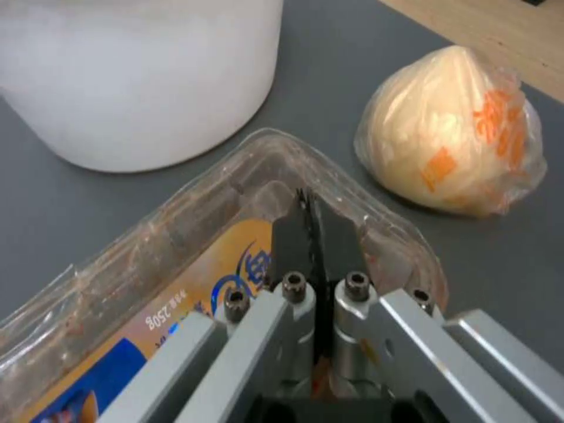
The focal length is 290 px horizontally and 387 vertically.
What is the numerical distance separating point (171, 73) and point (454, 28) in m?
0.27

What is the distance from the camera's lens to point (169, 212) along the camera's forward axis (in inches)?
6.50

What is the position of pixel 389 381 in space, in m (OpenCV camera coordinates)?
(0.030, 0.036, 0.080)

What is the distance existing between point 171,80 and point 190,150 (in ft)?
0.13

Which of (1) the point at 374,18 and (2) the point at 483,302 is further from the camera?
(1) the point at 374,18

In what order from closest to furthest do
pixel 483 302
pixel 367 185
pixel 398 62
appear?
pixel 483 302
pixel 367 185
pixel 398 62

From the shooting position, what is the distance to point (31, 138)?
205mm

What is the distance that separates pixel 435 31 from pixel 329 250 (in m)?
0.26

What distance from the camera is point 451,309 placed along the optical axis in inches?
5.39

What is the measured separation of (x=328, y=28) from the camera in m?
0.28

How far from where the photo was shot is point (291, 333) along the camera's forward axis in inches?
3.40

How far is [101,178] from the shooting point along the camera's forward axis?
0.18m

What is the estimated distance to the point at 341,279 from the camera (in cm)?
9.8

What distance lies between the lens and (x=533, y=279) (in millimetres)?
144

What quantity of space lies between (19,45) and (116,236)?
7.9 centimetres

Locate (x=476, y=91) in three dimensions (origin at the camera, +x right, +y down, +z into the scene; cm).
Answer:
(9.4, -4.3, 13.9)

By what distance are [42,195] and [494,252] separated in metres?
0.27

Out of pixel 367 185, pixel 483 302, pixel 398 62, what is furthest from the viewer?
pixel 398 62

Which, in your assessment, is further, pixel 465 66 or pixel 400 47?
pixel 400 47

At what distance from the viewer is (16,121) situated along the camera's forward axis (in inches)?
8.40

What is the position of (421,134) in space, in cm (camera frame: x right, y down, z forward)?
(7.0, -2.8, 14.3)

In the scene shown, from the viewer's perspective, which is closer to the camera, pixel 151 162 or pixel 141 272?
pixel 141 272

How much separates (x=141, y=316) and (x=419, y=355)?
4.80 inches
